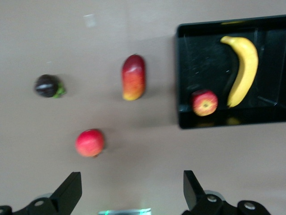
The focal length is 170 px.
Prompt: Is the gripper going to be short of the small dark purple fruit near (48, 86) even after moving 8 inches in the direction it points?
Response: yes

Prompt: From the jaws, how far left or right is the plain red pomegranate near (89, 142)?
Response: left 5.7 inches

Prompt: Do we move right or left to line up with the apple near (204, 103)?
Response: right

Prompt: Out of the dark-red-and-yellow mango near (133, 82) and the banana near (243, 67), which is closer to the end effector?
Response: the dark-red-and-yellow mango

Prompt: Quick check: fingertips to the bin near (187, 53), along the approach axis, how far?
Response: roughly 12.7 inches

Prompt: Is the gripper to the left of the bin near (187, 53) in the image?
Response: yes

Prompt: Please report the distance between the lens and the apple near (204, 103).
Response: roughly 17.6 inches

